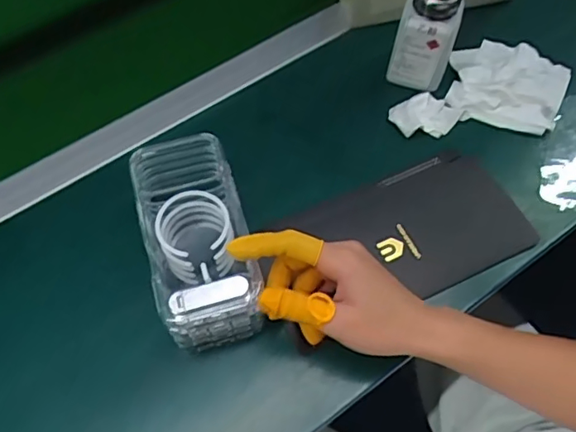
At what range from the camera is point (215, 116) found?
534 mm

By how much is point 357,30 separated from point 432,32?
0.401ft

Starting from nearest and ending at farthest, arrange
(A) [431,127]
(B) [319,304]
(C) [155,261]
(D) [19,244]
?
(B) [319,304]
(C) [155,261]
(D) [19,244]
(A) [431,127]

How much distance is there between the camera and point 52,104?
4.242 feet

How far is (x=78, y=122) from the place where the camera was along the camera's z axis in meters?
1.349

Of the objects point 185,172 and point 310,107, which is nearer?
point 185,172

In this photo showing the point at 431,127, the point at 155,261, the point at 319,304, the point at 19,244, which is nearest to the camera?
the point at 319,304

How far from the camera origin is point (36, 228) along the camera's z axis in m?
0.479

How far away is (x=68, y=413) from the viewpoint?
0.433 metres

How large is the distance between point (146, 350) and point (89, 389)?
0.052 meters

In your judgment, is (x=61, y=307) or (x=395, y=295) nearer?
(x=395, y=295)

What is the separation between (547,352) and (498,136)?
0.693ft

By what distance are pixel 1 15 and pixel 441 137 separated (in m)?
0.989

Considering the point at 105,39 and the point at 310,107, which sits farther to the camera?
the point at 105,39

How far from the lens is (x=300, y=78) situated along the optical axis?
1.766ft

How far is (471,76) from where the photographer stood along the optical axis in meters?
0.552

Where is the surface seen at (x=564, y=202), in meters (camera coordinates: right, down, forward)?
(0.251, -0.012, 0.502)

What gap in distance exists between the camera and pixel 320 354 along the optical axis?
16.79 inches

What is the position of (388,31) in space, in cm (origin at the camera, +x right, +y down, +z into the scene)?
(10.7, -19.6, 58.7)

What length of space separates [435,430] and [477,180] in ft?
1.043

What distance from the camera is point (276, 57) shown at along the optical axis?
0.571 m

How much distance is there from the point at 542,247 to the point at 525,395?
0.404 ft

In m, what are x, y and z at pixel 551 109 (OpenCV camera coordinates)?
(0.254, -0.103, 0.534)
